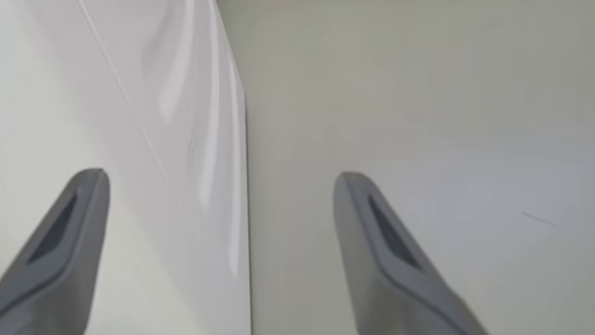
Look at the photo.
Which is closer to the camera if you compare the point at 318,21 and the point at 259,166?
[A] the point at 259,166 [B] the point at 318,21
[A]
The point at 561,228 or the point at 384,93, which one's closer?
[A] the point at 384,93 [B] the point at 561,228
[B]
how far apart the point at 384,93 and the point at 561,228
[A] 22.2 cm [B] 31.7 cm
[A]
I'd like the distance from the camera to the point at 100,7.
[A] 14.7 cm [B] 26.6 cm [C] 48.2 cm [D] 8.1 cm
[B]
